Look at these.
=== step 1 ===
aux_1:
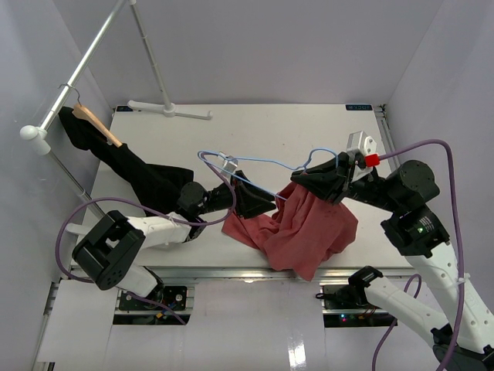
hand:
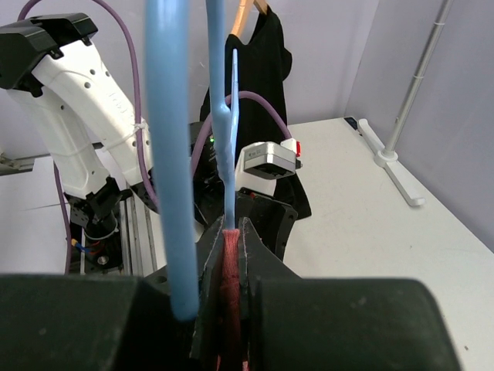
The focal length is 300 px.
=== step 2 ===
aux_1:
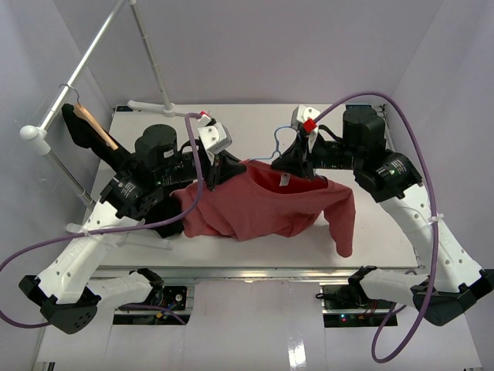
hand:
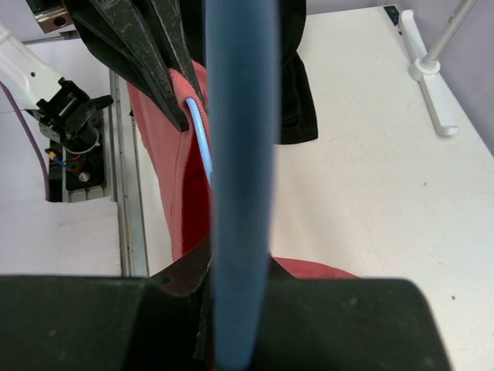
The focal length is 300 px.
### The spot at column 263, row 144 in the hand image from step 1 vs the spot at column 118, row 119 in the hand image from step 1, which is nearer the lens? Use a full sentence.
Looking at the spot at column 263, row 144 in the hand image from step 1 and the spot at column 118, row 119 in the hand image from step 1, what sits nearer the lens is the spot at column 263, row 144 in the hand image from step 1.

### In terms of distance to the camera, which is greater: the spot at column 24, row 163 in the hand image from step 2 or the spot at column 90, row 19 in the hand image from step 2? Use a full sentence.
Out of the spot at column 24, row 163 in the hand image from step 2 and the spot at column 90, row 19 in the hand image from step 2, the one further from the camera is the spot at column 24, row 163 in the hand image from step 2.

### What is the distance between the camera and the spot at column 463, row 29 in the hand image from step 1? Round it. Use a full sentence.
The scene depth at the spot at column 463, row 29 in the hand image from step 1 is 0.64 metres.

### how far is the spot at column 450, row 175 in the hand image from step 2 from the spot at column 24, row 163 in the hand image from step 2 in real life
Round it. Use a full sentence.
The segment joining the spot at column 24, row 163 in the hand image from step 2 and the spot at column 450, row 175 in the hand image from step 2 has a length of 0.83 metres.

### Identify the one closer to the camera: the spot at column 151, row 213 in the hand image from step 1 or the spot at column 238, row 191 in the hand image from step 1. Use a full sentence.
When the spot at column 151, row 213 in the hand image from step 1 and the spot at column 238, row 191 in the hand image from step 1 are compared by distance to the camera, the closer is the spot at column 238, row 191 in the hand image from step 1.

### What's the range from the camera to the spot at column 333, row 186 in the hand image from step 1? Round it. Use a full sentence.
From where the picture was taken, the spot at column 333, row 186 in the hand image from step 1 is about 0.78 metres away.

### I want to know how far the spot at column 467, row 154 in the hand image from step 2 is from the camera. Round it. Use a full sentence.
Relative to the camera, the spot at column 467, row 154 in the hand image from step 2 sits at a depth of 0.61 metres.

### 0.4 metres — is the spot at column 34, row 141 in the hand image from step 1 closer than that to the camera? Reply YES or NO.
NO

